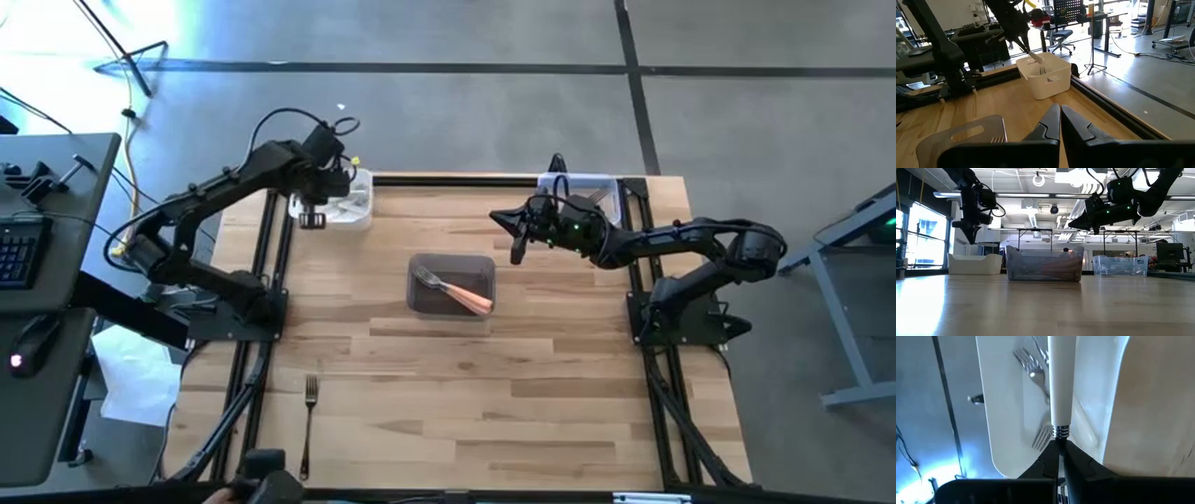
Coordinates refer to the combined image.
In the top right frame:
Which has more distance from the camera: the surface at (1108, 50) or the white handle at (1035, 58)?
surface at (1108, 50)
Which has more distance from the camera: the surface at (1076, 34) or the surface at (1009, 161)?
surface at (1076, 34)
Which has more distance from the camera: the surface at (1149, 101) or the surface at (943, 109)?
surface at (1149, 101)
